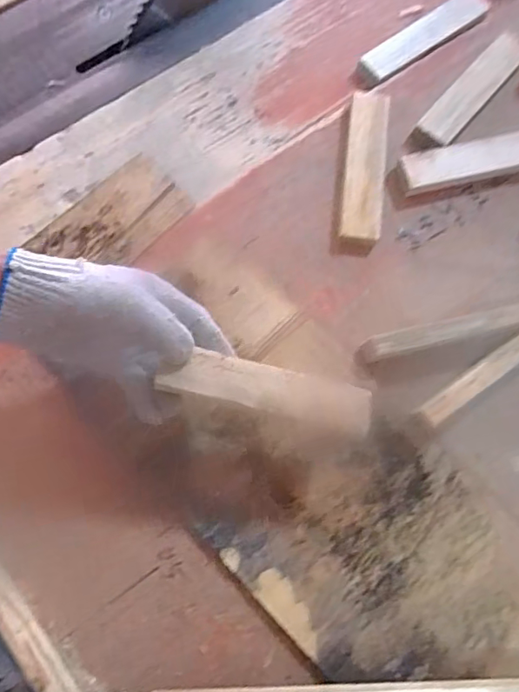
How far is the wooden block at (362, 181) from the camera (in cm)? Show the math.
Opposite edges: (370, 91), (355, 247)
Real span: about 15.2 cm
Span in the image = sqrt((370 - 355)^2 + (247 - 91)^2) = 157 px
Focal length: about 520 px
Distance = focal length * real span / span in the image = 520 * 15.2 / 157 = 50.3 cm
